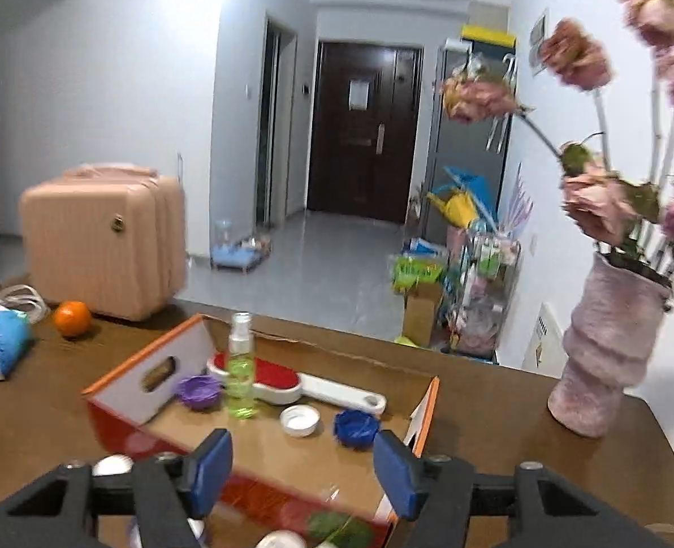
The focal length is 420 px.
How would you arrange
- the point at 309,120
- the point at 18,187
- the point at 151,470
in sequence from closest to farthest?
the point at 151,470, the point at 18,187, the point at 309,120

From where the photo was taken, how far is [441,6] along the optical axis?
3.616 m

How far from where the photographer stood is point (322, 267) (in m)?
3.218

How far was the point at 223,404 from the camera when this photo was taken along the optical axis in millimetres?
473

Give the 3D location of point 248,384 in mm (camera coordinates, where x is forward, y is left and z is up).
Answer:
(445, 97, -120)

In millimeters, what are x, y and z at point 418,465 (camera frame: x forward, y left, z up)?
(91, -20, -45)

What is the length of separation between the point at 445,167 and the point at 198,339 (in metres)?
2.575

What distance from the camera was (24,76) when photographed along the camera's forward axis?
2749mm

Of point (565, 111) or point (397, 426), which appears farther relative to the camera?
point (565, 111)

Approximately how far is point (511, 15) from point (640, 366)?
322.4cm

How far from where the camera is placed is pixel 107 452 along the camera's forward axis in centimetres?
36.8

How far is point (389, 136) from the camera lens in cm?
443.1

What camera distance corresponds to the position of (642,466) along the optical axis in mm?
415

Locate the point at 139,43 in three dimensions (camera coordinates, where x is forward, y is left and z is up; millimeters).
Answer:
(2488, 1359, 1738)

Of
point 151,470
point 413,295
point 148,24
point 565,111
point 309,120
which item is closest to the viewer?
point 151,470

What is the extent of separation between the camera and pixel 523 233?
1903mm

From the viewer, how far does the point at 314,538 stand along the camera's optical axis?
298 mm

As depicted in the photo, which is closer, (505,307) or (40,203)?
(40,203)

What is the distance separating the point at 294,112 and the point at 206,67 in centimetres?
172.3

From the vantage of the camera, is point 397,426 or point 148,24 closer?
point 397,426

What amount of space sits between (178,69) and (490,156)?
2186 millimetres

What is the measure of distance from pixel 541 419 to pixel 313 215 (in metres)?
4.411

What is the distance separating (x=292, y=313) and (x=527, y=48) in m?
2.154
